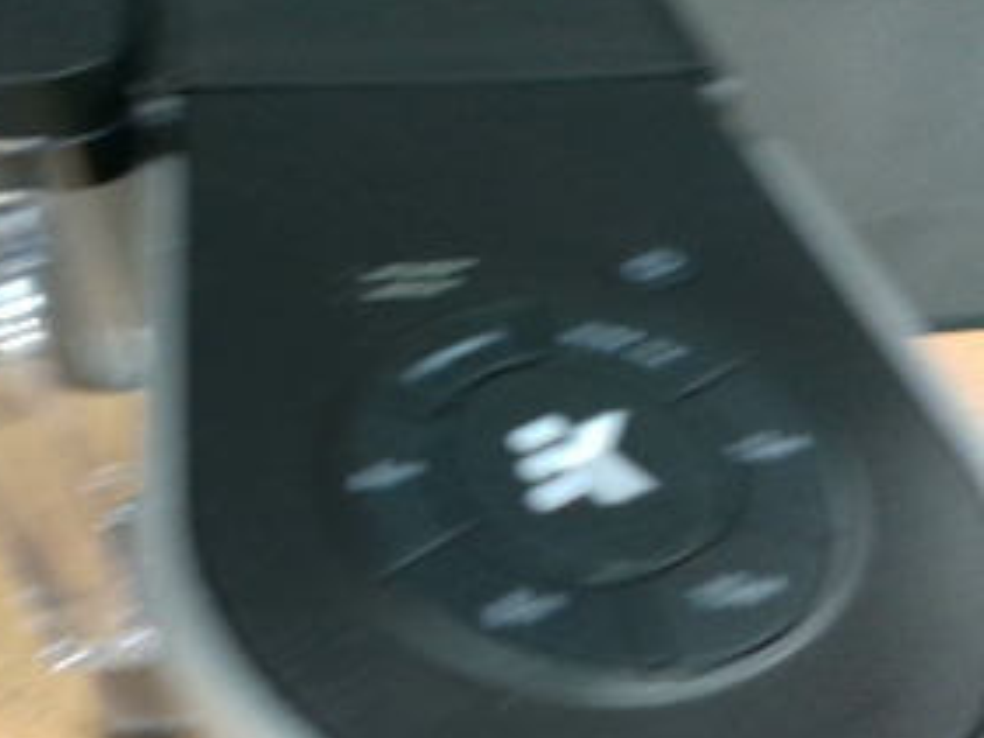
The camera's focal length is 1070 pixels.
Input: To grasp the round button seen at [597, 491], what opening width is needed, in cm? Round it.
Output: around 4 cm
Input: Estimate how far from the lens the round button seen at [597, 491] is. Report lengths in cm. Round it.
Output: around 14 cm
